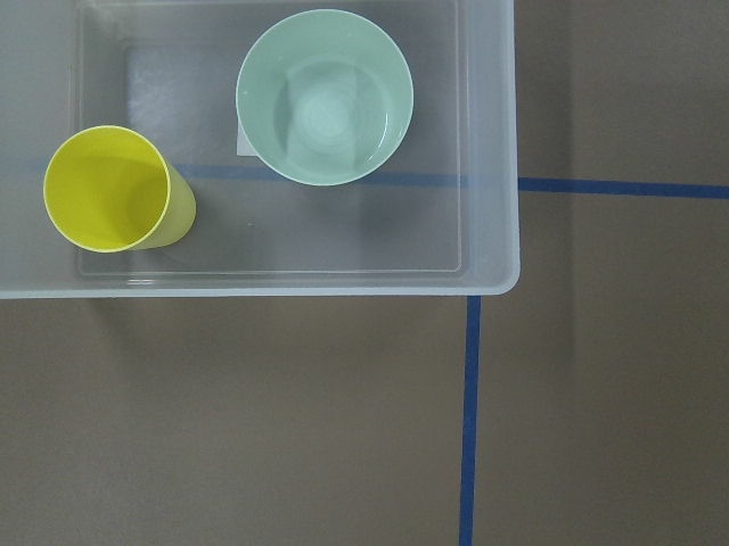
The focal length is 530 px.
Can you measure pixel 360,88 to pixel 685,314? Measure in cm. 29.6 cm.
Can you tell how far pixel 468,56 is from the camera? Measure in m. 0.396 m.
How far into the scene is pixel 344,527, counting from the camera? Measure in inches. 15.4 in.
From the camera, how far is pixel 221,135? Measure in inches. 15.8 in.
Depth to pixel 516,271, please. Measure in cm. 29.8 cm.
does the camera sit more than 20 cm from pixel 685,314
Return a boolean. True
